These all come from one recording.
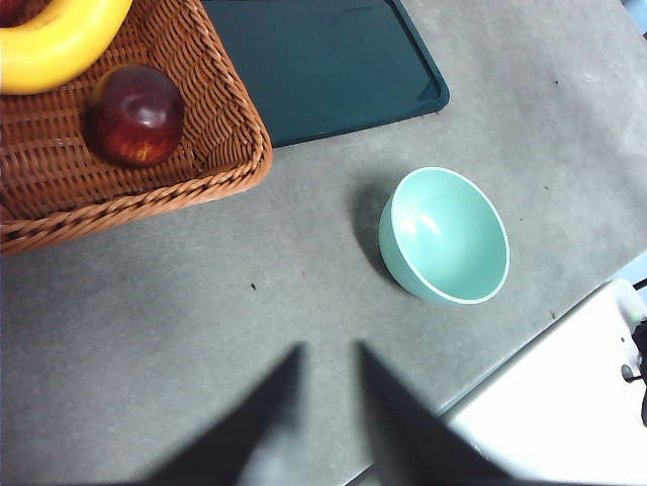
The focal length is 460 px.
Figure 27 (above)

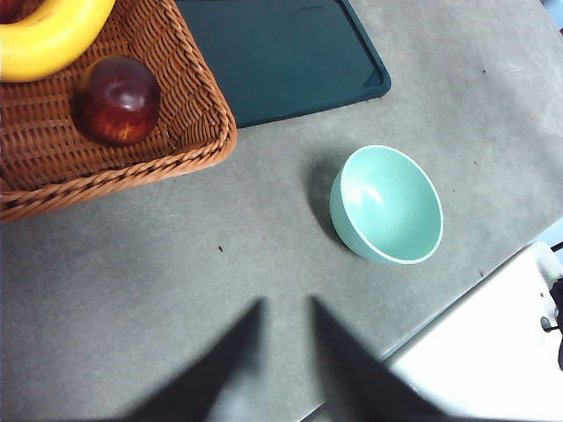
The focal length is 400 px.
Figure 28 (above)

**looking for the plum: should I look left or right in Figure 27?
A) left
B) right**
A

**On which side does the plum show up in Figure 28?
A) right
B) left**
B

